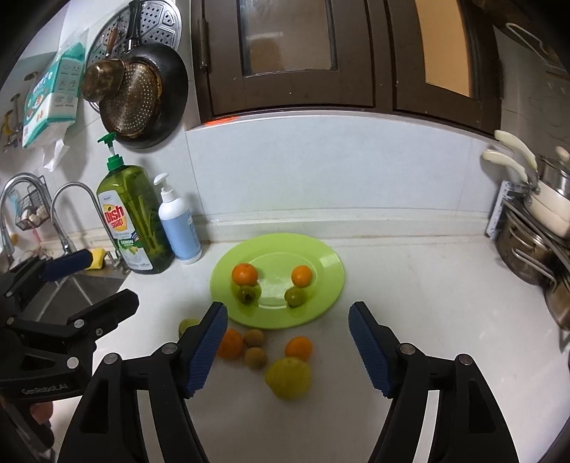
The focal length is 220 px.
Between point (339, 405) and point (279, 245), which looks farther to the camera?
point (279, 245)

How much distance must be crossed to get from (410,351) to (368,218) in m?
0.390

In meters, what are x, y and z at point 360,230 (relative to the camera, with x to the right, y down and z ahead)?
(0.152, -0.029, 0.442)

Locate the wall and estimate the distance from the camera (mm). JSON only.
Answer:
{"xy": [169, 155], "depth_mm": 373}

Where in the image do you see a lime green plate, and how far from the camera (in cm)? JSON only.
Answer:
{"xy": [328, 285], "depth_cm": 33.2}

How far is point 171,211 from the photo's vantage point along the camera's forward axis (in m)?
0.349

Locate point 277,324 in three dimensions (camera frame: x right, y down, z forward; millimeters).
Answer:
(-13, 105, 276)

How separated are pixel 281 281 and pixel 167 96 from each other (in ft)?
1.248

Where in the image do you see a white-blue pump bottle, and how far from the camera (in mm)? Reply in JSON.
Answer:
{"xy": [178, 228], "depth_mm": 367}

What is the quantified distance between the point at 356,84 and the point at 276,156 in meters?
0.227

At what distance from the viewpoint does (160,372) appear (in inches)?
2.28

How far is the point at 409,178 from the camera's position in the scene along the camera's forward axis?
0.381 meters

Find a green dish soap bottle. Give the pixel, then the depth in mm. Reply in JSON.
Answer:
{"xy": [130, 221], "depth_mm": 320}

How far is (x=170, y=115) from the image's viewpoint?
0.991 feet

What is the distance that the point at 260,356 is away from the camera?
0.237 m

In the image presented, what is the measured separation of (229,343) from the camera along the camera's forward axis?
0.788ft

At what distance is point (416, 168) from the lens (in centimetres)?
36.7

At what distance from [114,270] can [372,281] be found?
0.602m

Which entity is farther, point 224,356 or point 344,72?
point 344,72

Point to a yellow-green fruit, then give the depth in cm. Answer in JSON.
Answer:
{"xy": [288, 378], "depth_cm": 19.2}

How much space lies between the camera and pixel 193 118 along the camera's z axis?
0.361 meters

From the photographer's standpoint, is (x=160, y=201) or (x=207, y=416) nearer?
(x=207, y=416)
